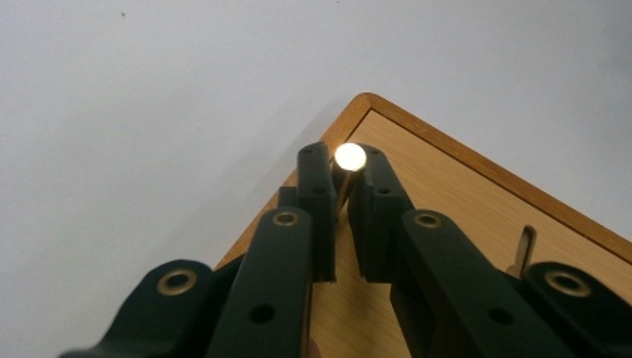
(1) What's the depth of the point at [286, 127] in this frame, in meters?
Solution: 0.154 meters
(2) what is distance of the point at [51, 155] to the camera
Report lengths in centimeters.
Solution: 12.8 centimeters
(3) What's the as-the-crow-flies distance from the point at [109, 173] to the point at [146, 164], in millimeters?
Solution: 14 millimeters
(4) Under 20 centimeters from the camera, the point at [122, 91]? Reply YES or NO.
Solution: YES
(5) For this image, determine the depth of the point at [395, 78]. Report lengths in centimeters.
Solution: 18.0 centimeters
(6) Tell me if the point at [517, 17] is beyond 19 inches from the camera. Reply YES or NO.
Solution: NO
